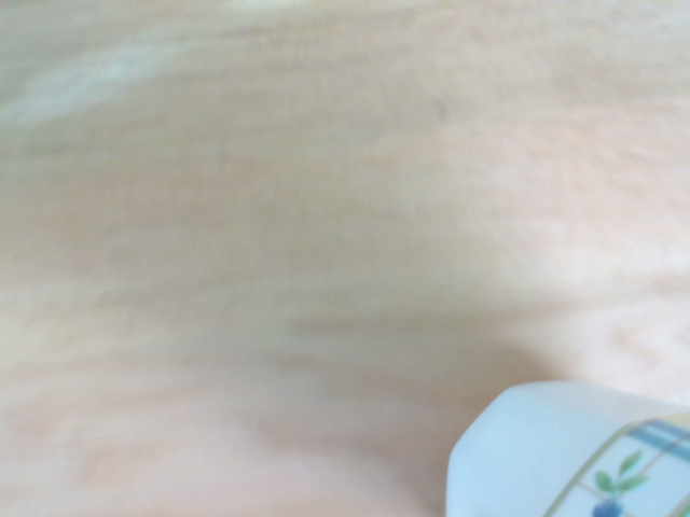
**What is the Euclidean distance between point (419, 297) and point (483, 254)? Report lengths in cm. Reply in plain English.**
Around 2.1 cm.

**How far does point (385, 44) lie from the point of view of this shot? Report lengths in cm. Reply in plain English.**
Roughly 18.0 cm from the viewpoint.

**How far does the camera sit from point (419, 297)? Report lengths in cm. Reply in plain English.**
That's 18.3 cm.

